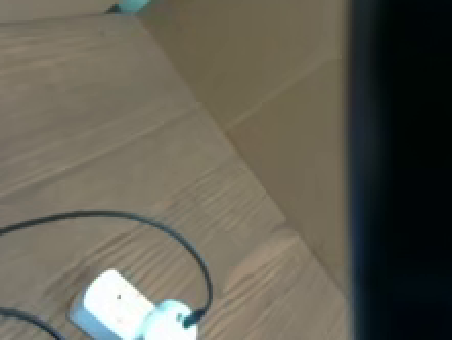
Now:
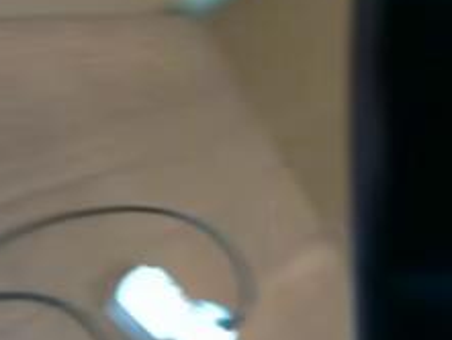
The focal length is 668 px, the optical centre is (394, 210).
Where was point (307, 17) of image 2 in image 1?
[253, 7]
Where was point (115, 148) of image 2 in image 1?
[66, 153]
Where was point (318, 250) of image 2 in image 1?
[279, 241]
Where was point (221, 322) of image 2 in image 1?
[184, 319]
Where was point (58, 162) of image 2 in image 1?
[8, 172]
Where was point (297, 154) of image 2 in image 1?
[254, 145]
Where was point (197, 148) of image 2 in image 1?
[151, 147]
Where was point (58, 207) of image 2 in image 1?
[12, 218]
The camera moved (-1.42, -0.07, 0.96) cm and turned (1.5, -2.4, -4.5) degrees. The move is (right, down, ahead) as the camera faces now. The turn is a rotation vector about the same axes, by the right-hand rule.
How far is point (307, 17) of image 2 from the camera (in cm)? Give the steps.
Match in image 1: (253, 7)
Lens distortion: small
Corrected for the turn = (253, 7) rotated by (-1.5, 2.4, 4.5) degrees = (298, 18)
Parallax in x = 298 - 307 = -9 px, too small to triangulate
Depth: about 94.0 cm
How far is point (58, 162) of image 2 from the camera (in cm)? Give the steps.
Match in image 1: (8, 172)
Lens distortion: small
Corrected for the turn = (8, 172) rotated by (-1.5, 2.4, 4.5) degrees = (48, 162)
Parallax in x = 48 - 58 = -10 px
Pixels from centre = 48 - 394 = -346 px
Depth = (focal length * move right - pixels from centre * move ahead) / parallax = (668 * (-1.42) - (-346) * 0.96) / (-10) = (-948.56 - (-332.16)) / (-10) = -616.4 / (-10) = 61.6 cm
